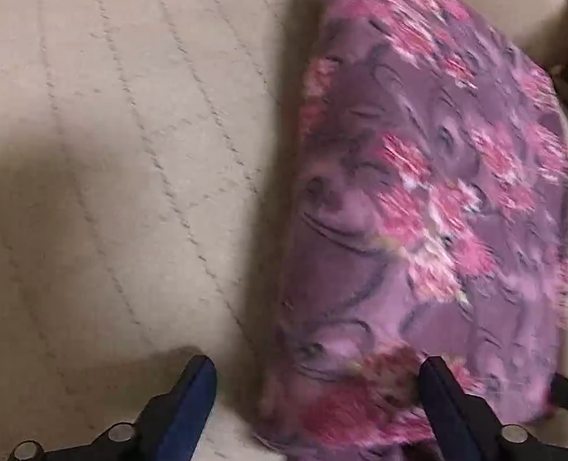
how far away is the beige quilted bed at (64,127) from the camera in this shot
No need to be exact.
13 cm

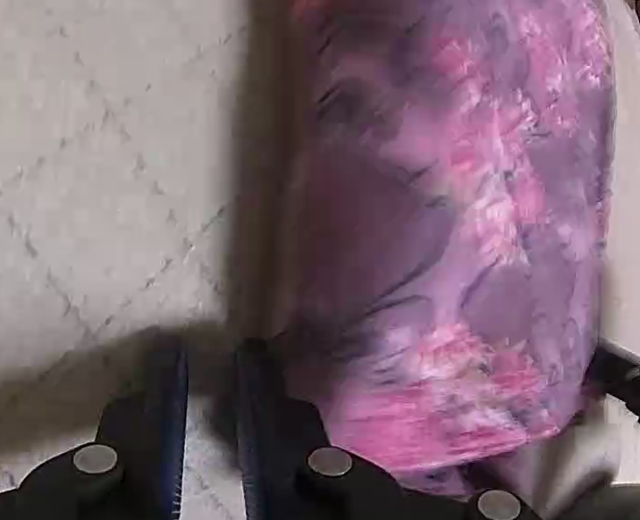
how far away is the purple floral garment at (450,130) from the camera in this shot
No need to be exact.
13 cm

